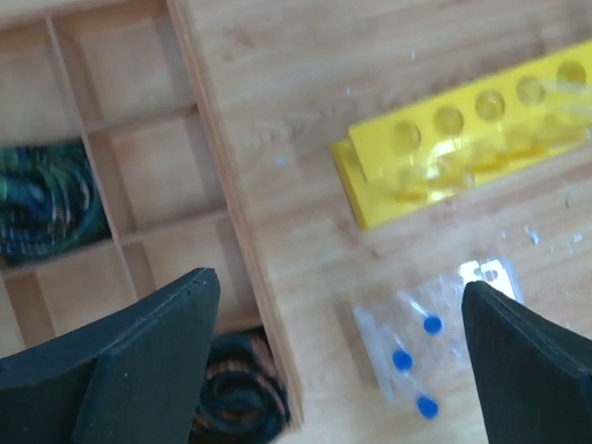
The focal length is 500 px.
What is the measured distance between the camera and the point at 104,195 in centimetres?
36.8

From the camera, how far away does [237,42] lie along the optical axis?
41.6cm

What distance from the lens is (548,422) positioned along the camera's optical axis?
83 millimetres

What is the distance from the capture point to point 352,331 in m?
0.42

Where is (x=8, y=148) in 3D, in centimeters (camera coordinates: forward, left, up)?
(34.9, 19.1, 4.9)

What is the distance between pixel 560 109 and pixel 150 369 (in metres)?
0.33

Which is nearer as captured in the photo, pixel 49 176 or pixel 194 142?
pixel 49 176

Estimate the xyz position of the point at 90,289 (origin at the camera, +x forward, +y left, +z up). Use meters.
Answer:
(0.414, 0.163, -0.054)

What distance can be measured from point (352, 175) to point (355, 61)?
9.8 centimetres

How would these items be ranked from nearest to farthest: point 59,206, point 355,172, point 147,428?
point 147,428 < point 59,206 < point 355,172

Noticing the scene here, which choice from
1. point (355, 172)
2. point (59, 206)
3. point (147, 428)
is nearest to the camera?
point (147, 428)

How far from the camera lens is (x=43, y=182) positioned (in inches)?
13.91

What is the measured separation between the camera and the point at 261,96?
1.369 ft

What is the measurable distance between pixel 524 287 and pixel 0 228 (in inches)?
16.11

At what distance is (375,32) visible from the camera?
1.372 ft

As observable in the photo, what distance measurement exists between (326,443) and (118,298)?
211 millimetres

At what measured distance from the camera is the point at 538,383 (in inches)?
3.44

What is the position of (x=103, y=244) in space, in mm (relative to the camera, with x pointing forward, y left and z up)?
(369, 136, -16)

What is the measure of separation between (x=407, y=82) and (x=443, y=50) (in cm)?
4.3

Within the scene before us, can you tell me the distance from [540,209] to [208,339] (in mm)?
373

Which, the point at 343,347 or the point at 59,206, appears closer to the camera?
the point at 59,206

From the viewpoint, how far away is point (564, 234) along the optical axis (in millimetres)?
426
